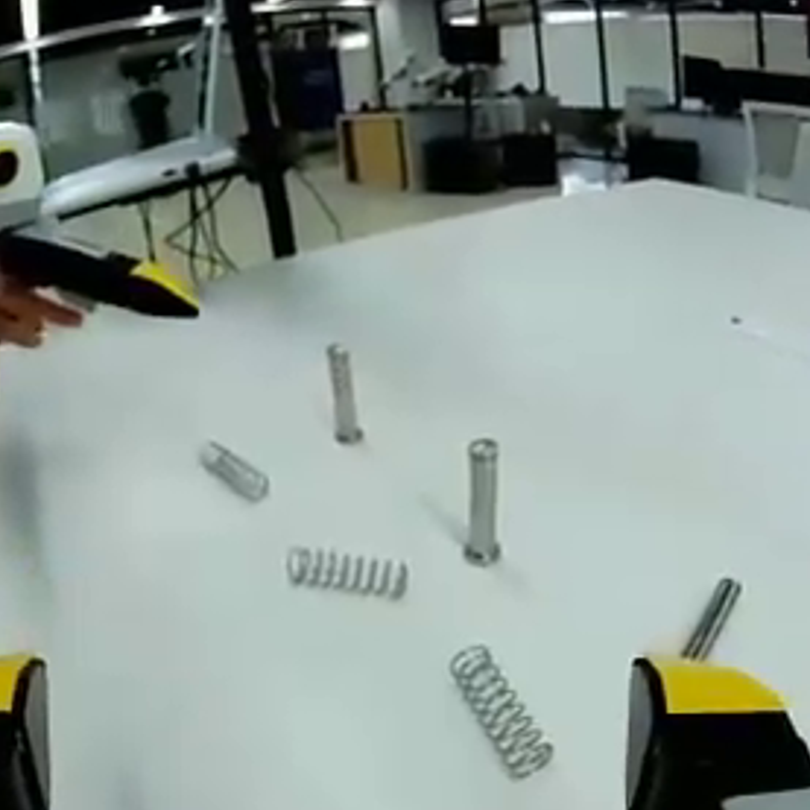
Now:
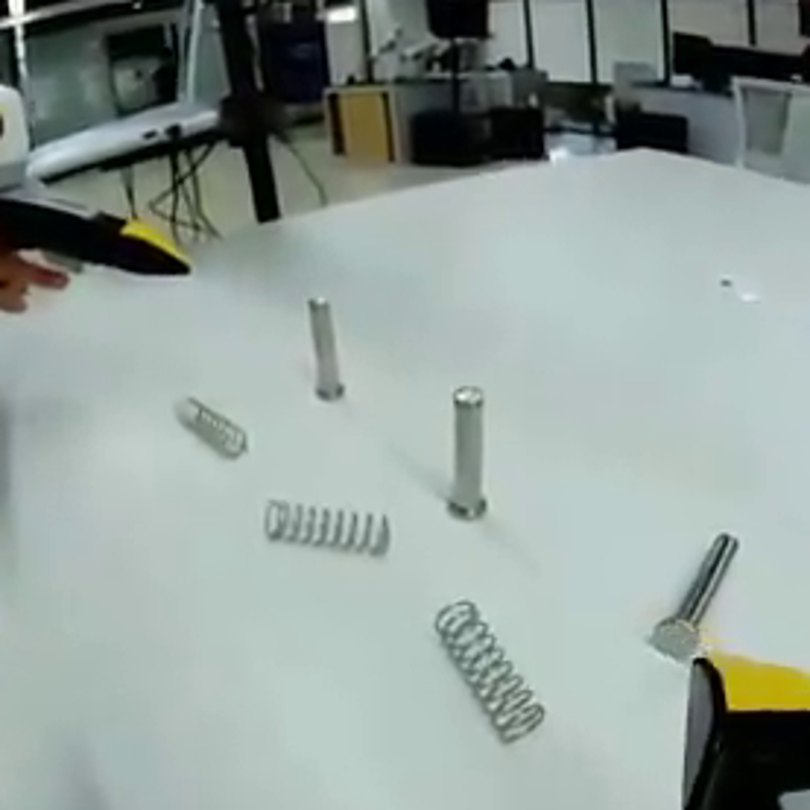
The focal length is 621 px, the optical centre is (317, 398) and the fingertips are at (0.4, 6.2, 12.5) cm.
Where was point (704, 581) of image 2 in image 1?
[707, 625]
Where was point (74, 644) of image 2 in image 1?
[105, 679]
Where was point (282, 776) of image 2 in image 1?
out of view
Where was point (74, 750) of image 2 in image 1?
[107, 778]
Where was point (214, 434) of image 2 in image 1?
[236, 478]
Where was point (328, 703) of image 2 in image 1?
[349, 742]
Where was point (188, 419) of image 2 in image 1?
[210, 463]
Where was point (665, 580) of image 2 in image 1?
[669, 621]
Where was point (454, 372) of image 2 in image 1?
[468, 415]
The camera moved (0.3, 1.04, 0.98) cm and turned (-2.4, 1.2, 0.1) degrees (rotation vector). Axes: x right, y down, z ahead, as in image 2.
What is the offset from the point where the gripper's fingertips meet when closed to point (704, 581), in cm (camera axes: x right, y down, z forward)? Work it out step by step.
Match in image 1: (707, 625)
Lens distortion: too large to triangulate
Depth: about 19.0 cm
Right of the camera: about 14.3 cm
Down from the camera: about 6.8 cm
From the fingertips = (right, down, depth) - fingertips = (14.3, 6.8, 19.0) - (0.4, 6.2, 12.5) = (13.9, 0.6, 6.5) cm
Is that point where the fingertips would close? no
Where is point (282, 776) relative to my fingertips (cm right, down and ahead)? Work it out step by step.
Match in image 1: out of view, so can't triangulate
Depth: about 16.1 cm
Right of the camera: about -1.1 cm
Down from the camera: about 11.3 cm
From the fingertips = (right, down, depth) - fingertips = (-1.1, 11.3, 16.1) - (0.4, 6.2, 12.5) = (-1.5, 5.1, 3.6) cm
Is that point where the fingertips would close? no
